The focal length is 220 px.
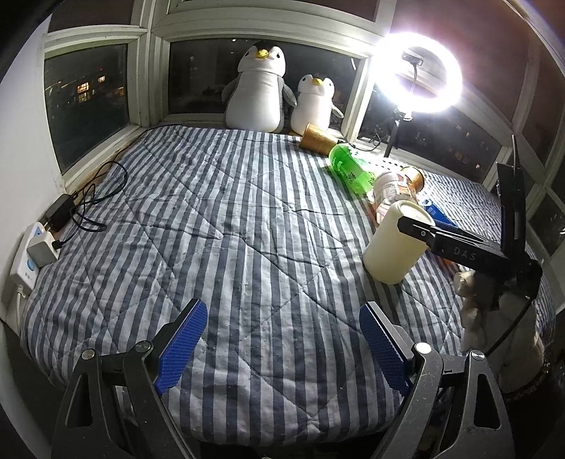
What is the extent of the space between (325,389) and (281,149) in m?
0.506

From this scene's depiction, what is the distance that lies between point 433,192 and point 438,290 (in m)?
0.409

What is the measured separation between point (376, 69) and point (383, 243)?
1.868 feet

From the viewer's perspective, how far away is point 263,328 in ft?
0.700

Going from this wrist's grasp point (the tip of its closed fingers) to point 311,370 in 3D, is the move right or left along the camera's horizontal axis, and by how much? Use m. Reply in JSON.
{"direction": "right", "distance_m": 0.028}

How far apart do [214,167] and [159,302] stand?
30.3cm

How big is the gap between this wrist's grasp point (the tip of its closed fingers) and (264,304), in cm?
11.0

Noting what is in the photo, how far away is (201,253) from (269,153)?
330mm

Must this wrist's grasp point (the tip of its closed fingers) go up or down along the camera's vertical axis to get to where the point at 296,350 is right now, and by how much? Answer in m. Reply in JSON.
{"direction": "down", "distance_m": 0.078}

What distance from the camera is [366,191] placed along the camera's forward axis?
0.432m

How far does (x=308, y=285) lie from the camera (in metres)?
0.260

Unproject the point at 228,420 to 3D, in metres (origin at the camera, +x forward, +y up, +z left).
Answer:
(0.144, -0.166, 0.050)

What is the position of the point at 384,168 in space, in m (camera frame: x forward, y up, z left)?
(0.564, 0.209, -0.296)

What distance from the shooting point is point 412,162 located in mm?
707

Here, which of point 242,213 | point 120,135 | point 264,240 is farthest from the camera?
point 120,135

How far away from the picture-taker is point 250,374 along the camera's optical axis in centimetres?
17.9

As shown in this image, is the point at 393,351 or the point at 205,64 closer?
the point at 393,351

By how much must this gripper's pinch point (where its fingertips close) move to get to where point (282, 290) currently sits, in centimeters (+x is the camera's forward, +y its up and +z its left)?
(11.8, -2.4, 0.1)

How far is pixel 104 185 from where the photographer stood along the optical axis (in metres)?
0.327

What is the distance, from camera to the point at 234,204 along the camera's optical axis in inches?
13.25

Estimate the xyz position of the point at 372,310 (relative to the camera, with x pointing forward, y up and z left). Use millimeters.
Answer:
(99, -35, -45)

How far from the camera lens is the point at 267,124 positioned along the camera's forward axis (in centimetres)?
56.9

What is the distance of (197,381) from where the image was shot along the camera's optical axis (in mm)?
163

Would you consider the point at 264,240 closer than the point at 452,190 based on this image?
Yes

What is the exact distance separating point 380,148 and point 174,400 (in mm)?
896

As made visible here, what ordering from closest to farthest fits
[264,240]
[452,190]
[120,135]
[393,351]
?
1. [393,351]
2. [264,240]
3. [120,135]
4. [452,190]

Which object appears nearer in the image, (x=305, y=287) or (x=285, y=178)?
(x=305, y=287)
